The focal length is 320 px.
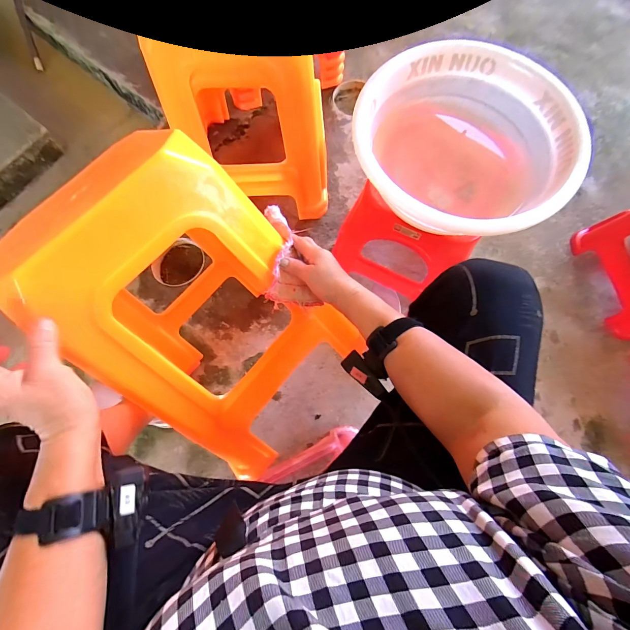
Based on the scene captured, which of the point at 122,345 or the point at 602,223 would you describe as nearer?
the point at 122,345

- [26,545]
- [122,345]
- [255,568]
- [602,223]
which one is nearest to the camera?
[255,568]

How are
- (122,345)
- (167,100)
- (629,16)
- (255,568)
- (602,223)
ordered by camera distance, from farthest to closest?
(629,16) > (602,223) > (167,100) > (122,345) > (255,568)

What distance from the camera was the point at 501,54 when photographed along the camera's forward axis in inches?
22.27

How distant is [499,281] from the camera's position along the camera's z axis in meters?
0.39

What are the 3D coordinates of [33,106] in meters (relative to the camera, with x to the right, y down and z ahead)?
(-1.012, -0.749, 1.147)

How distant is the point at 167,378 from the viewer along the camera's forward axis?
433 millimetres

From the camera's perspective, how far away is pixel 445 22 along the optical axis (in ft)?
3.83

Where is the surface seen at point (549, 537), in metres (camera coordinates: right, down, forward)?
(0.138, 0.131, 0.187)

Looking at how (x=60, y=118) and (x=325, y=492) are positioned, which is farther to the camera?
(x=60, y=118)

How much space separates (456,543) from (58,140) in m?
1.58

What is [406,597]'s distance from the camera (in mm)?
174

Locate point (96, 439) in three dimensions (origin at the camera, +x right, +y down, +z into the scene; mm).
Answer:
(-229, 131, 333)

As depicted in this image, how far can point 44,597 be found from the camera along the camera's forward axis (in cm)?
25.8

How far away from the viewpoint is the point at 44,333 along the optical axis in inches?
12.72

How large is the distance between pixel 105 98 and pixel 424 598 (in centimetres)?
164.8

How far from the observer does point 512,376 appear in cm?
37.6

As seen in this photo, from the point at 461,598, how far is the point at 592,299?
102.0cm

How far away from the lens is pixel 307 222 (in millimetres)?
975

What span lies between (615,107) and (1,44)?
86.43 inches

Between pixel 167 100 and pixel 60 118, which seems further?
pixel 60 118

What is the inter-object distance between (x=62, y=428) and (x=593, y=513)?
42.8 centimetres

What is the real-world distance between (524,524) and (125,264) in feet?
1.42
